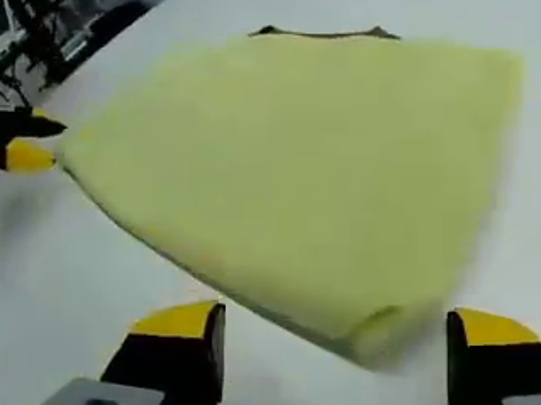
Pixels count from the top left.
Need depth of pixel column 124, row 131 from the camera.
Around 0.307 meters
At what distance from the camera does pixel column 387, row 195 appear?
Around 0.163 meters
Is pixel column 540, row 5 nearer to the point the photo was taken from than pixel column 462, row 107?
No
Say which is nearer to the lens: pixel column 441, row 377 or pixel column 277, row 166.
Pixel column 441, row 377
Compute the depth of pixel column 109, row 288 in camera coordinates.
Around 0.198 meters
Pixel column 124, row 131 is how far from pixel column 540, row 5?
Around 0.394 meters
